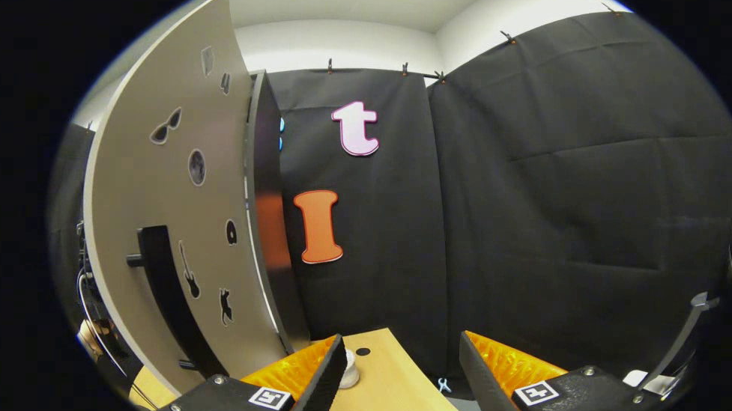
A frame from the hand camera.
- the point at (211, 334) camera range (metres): 0.173
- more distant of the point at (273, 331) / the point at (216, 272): point at (273, 331)
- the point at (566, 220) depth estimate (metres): 0.514
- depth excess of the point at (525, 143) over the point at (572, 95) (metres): 0.218
